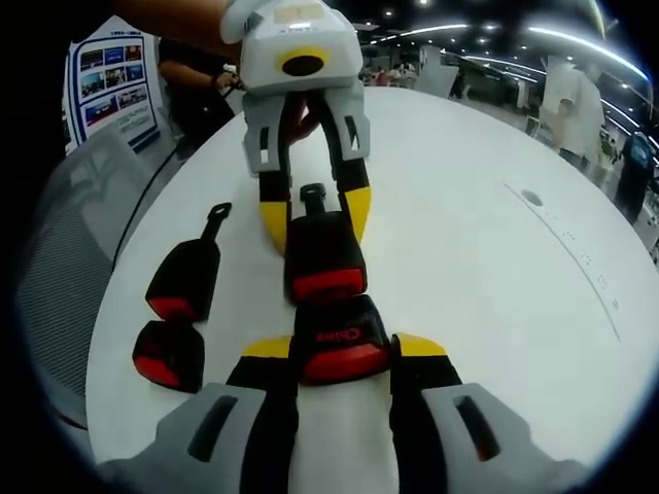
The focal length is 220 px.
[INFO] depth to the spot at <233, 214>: 23.1 cm.
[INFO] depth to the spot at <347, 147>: 15.4 cm.
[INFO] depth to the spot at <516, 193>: 24.0 cm.
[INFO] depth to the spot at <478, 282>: 14.7 cm.
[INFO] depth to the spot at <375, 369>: 10.1 cm.
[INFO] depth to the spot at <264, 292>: 15.5 cm.
